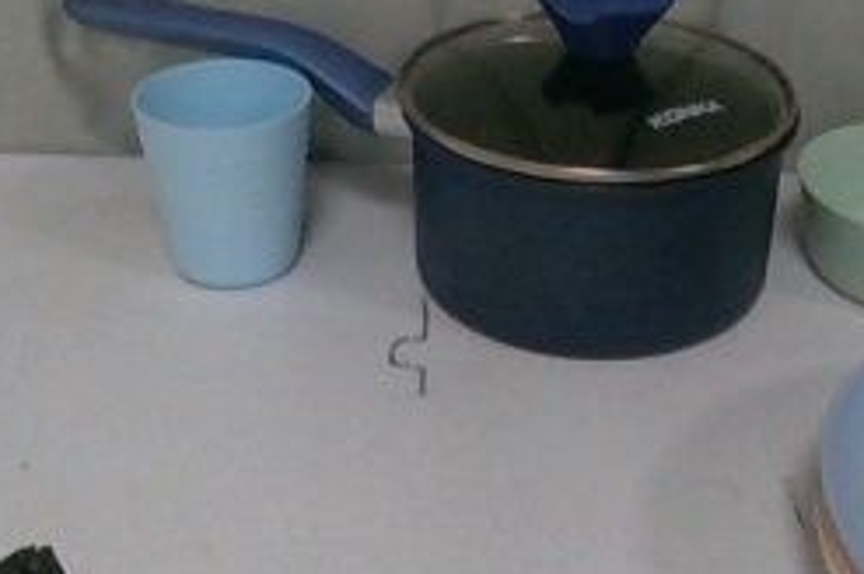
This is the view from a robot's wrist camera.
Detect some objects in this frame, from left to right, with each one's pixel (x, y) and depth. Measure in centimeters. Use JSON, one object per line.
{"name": "light blue cup", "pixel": [225, 141], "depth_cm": 57.5}
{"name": "glass pot lid", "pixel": [501, 92], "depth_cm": 58.2}

